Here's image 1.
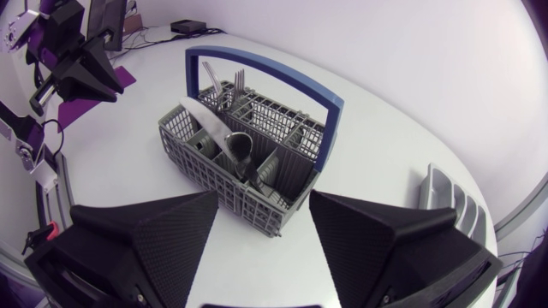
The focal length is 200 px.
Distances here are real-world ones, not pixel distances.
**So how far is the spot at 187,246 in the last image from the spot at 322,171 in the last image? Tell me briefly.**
roughly 330 mm

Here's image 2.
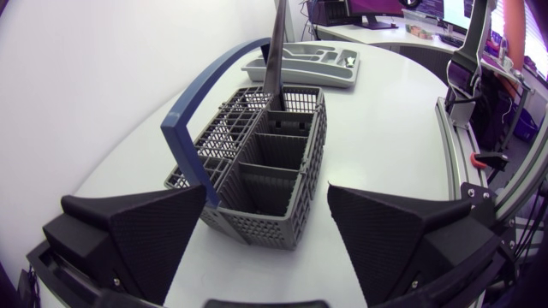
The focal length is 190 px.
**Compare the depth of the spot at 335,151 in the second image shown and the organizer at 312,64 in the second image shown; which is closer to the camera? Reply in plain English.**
The spot at 335,151 in the second image shown, it seems.

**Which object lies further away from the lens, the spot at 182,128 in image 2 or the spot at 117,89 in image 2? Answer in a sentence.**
I'd go with the spot at 117,89 in image 2.

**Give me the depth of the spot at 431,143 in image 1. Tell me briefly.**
477 mm.

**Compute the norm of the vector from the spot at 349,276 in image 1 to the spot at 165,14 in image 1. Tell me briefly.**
1781 mm

